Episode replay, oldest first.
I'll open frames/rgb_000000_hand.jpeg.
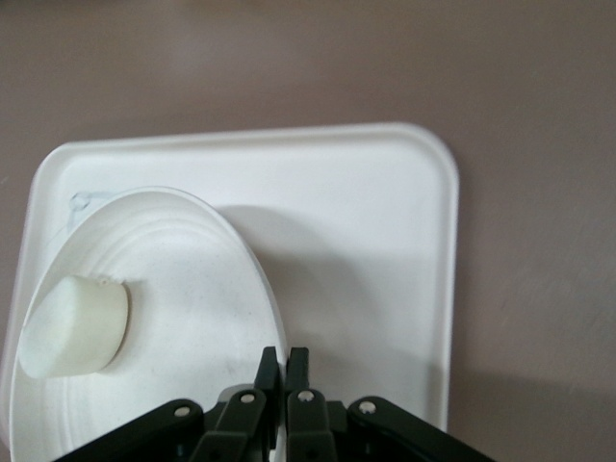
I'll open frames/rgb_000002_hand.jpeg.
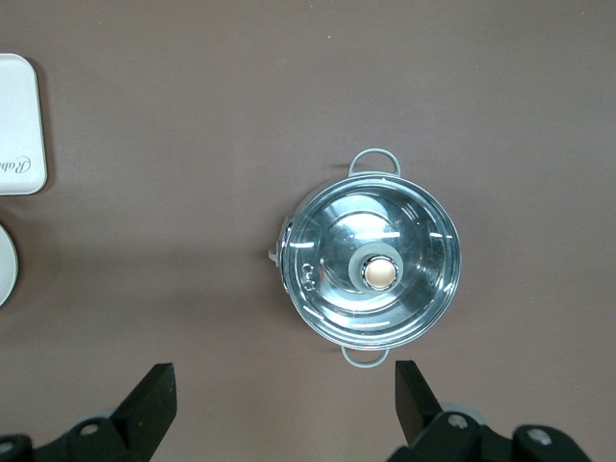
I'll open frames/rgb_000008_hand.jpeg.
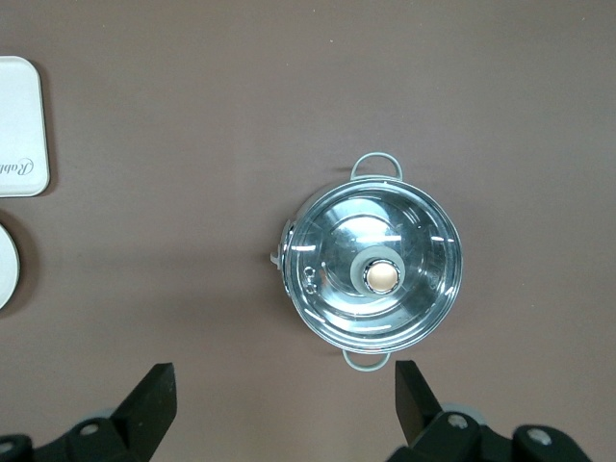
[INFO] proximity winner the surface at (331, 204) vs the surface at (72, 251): The surface at (331, 204)
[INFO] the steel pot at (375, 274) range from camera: 44.9 centimeters
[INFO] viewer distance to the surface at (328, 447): 65.3 centimeters
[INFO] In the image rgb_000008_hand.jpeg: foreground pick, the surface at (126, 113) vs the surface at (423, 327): The surface at (423, 327)
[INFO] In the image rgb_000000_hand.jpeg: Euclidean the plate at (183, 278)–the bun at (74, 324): 5.9 centimeters
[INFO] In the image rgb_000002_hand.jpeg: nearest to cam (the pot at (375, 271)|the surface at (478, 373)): The pot at (375, 271)
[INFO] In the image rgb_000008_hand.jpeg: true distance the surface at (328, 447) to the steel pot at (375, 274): 38.9 centimeters
